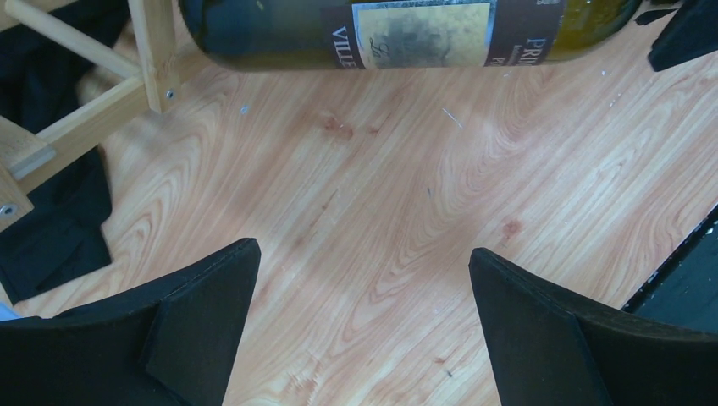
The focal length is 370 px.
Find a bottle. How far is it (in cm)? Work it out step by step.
Location: (255, 34)
Edges: (192, 35), (611, 35)
Apparent size = 611 − 192 = 419 px
Actual size ≈ 18.8 cm
Depth = focal length × actual size / apparent size = 370 × 18.8 / 419 = 16.6 cm
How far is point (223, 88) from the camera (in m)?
0.311
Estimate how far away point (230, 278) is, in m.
0.121
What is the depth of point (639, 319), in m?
0.080
